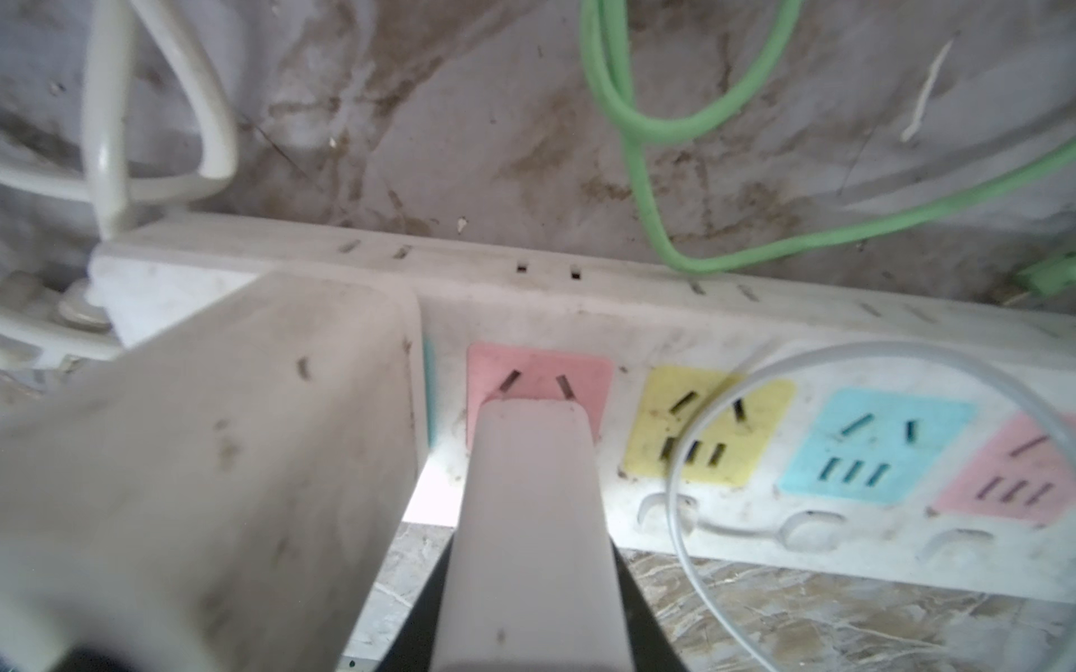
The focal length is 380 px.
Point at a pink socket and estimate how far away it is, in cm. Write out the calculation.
Location: (539, 373)
Edges: (467, 396), (607, 397)
Size in the image = sqrt((607 - 467)**2 + (397 - 396)**2) = 140 px
Real size ~ 3.4 cm
Distance from the camera = focal length * real size / size in the image = 380 * 3.4 / 140 = 9.2 cm
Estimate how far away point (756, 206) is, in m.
0.096
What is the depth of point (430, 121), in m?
0.092
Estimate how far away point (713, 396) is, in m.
0.088
